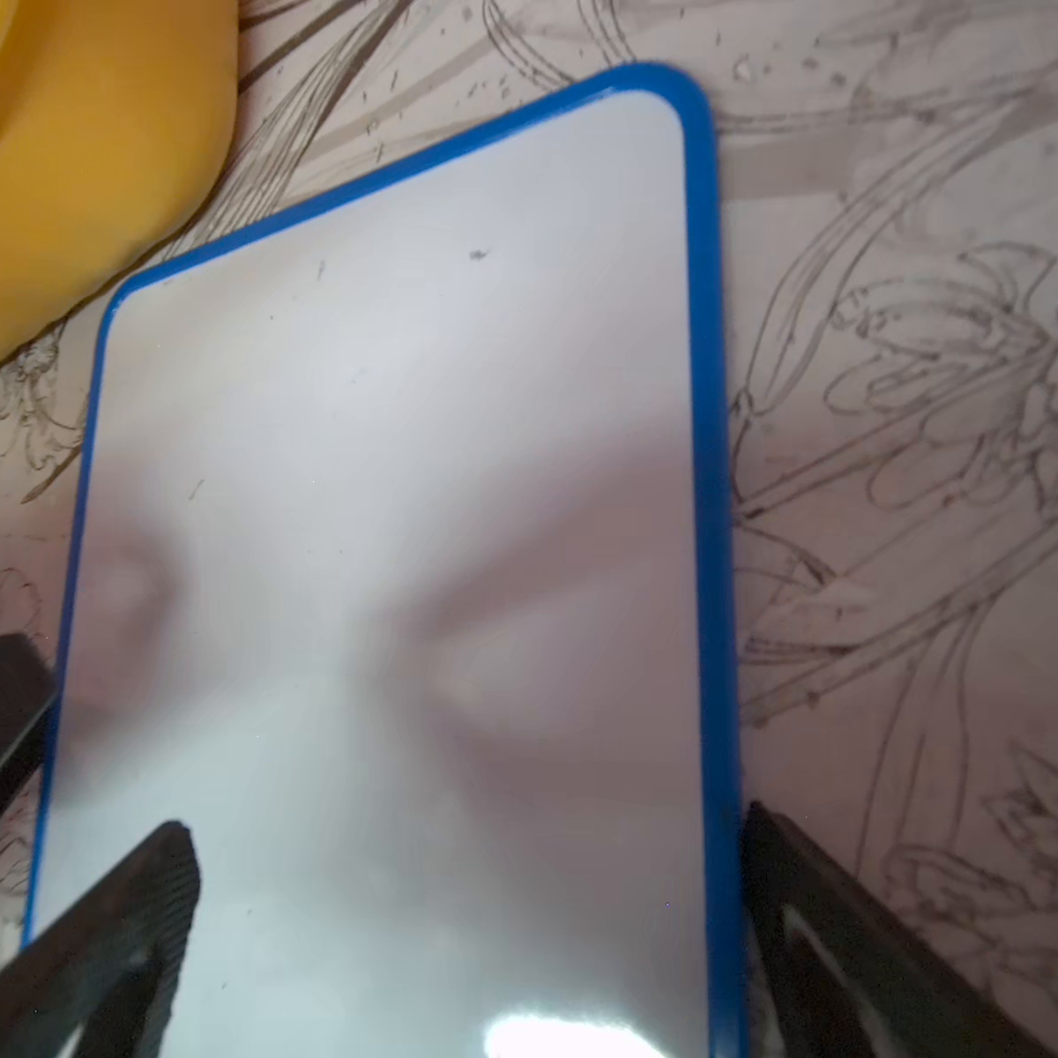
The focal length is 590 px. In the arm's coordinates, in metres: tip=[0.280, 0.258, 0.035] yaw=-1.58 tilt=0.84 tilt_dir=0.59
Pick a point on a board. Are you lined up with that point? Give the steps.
Board: at (395, 505)
Going straight down, the gripper lands at: (541, 820)
Error right in the picture ≈ -0.037 m
Error up in the picture ≈ 0.063 m
Picture right, in the arm's axes = (cos(yaw), sin(yaw)) = (cos(-1.58), sin(-1.58)) = (-0.009, -1.000)
Picture up, in the arm's axes = (-sin(yaw), cos(yaw)) = (1.000, -0.009)
Move = error right * picture right + error up * picture up = -0.037 * (-0.009, -1.000) + 0.063 * (1.000, -0.009) = (0.063, 0.036) m
Goal = tip + move = (0.280, 0.258) + (0.063, 0.036) = (0.343, 0.294) m
Length of the move = sqrt(0.063^2 + 0.036^2) = 0.073 m
Lined up (within 0.02 m)? 0.073 >= 0.02, so no
